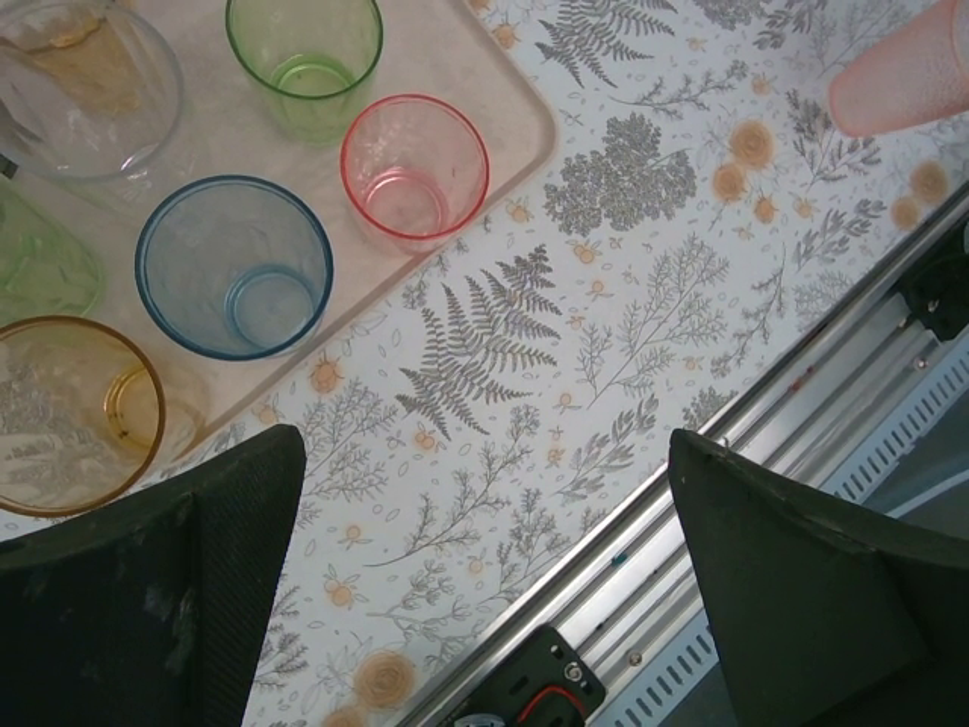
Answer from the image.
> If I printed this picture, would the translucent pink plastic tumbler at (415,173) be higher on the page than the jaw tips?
Yes.
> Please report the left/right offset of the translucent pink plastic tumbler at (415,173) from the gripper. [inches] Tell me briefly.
Roughly 1.9 inches to the left.
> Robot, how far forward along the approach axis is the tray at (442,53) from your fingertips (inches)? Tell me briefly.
About 14.6 inches, forward only.
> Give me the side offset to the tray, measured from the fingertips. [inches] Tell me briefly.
That's 1.3 inches to the left.
